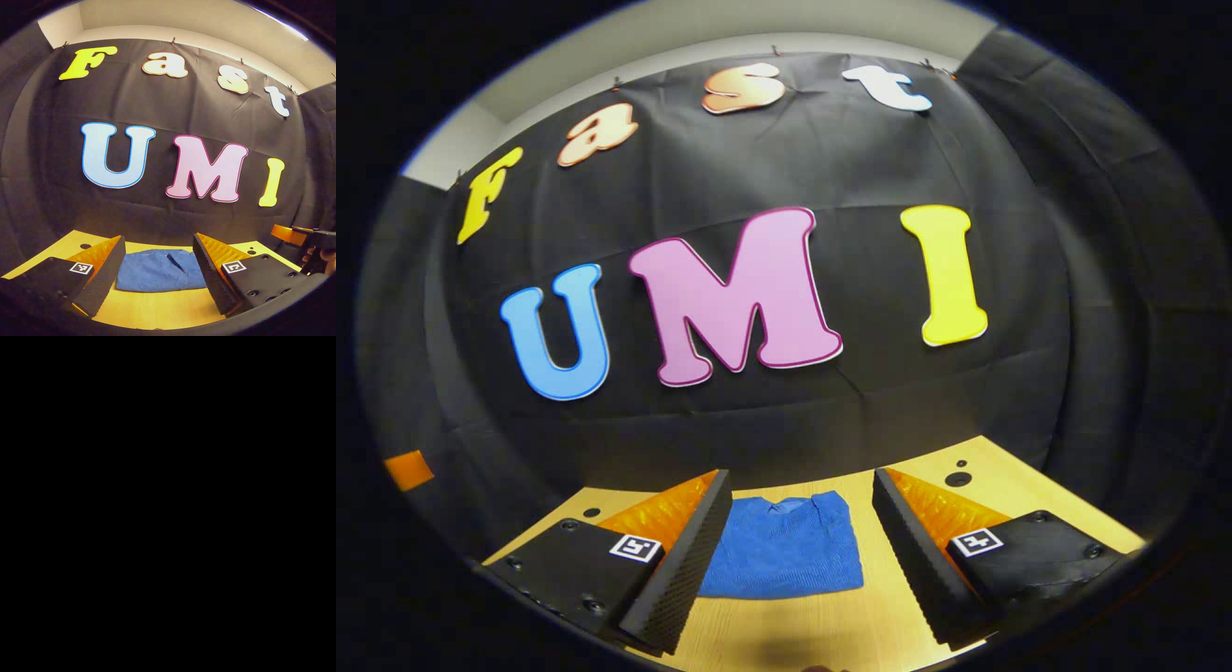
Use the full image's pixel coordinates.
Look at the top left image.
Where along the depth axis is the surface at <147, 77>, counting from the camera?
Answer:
It's roughly 0.560 m from the lens.
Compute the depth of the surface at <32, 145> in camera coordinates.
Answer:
Its depth is about 0.518 m.
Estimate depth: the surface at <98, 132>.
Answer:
Its depth is about 0.565 m.
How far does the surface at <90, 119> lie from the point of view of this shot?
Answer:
About 0.561 m from the camera.
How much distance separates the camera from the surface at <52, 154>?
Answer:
Depth: 0.565 m.
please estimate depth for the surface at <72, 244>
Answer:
Around 0.494 m.
